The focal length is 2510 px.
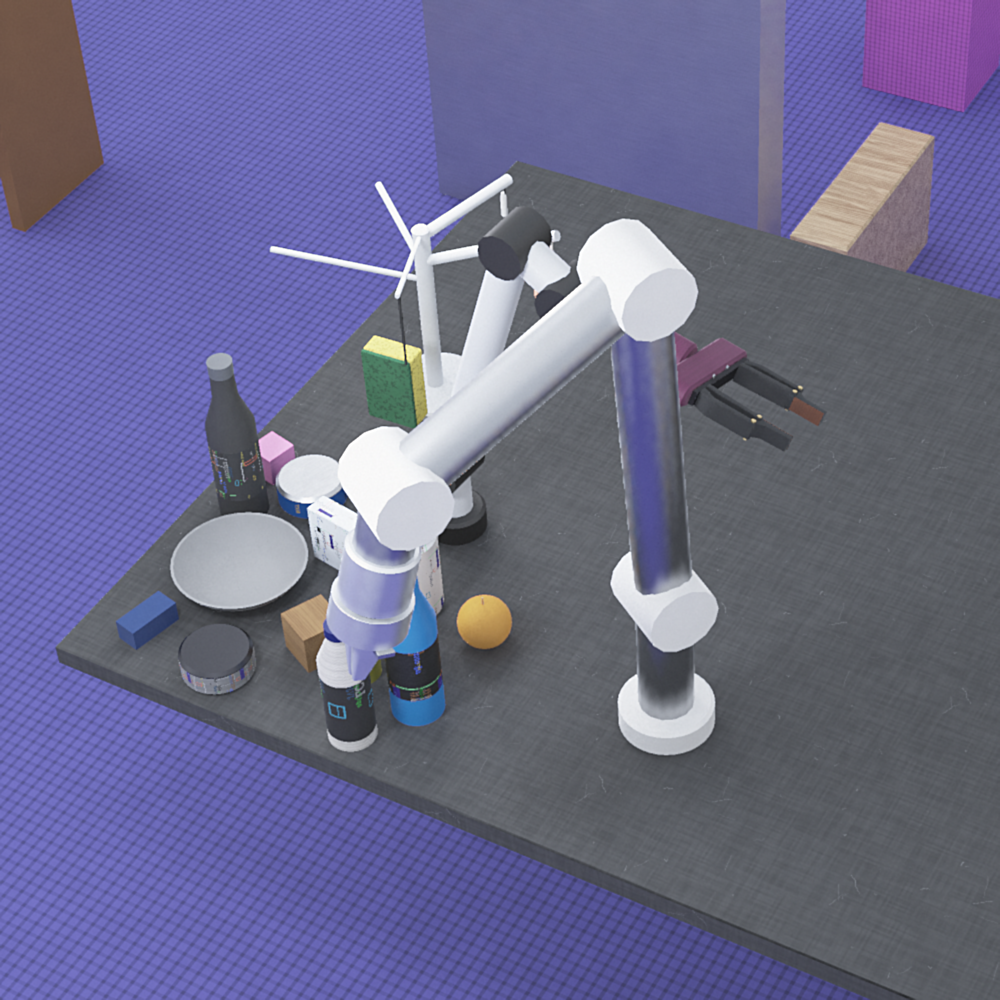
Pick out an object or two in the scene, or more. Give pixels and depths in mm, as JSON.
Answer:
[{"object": "bottle", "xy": [345, 698], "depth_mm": 2686}, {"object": "bowl", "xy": [239, 561], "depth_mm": 2969}]

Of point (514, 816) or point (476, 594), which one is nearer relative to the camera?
point (514, 816)

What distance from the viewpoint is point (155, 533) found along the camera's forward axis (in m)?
4.036

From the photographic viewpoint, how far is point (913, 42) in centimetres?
472.3

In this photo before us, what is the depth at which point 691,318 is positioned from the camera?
3.262 m

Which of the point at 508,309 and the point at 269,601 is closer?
the point at 508,309

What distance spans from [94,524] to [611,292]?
1.937 m

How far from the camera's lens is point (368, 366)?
301.3 centimetres

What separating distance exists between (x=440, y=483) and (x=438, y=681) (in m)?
0.500

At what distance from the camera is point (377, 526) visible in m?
2.284

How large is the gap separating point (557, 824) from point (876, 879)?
337 mm

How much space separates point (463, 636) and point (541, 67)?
5.812 feet

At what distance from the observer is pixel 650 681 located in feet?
8.757

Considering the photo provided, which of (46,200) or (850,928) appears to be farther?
(46,200)

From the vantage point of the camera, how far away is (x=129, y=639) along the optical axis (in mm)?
2875

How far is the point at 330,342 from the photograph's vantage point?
4.370 metres

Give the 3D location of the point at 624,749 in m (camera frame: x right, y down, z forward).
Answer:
(0.135, 0.270, 2.722)

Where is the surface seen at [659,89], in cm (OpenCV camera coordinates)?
(26.9, -69.3, 424.1)
